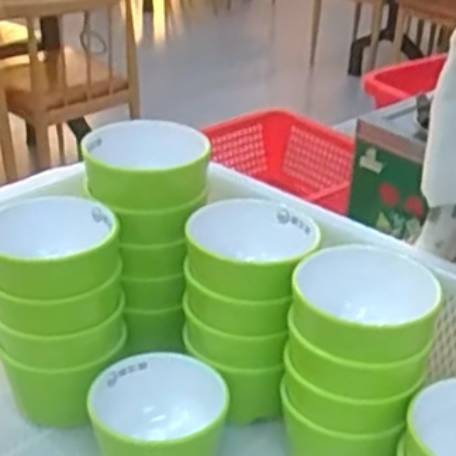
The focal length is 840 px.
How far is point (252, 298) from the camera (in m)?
0.675
